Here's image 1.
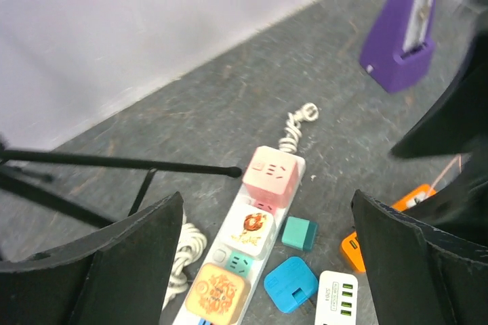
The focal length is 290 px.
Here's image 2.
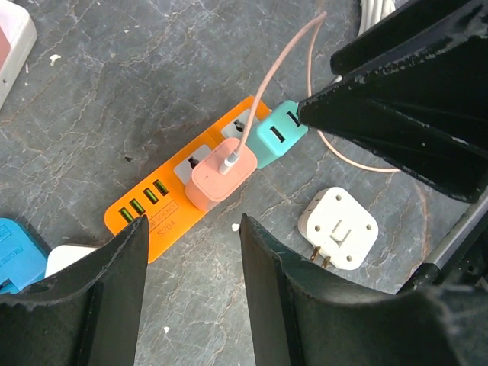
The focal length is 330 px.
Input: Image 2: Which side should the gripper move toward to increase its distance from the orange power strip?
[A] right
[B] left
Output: A
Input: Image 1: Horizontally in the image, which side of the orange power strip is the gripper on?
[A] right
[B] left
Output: B
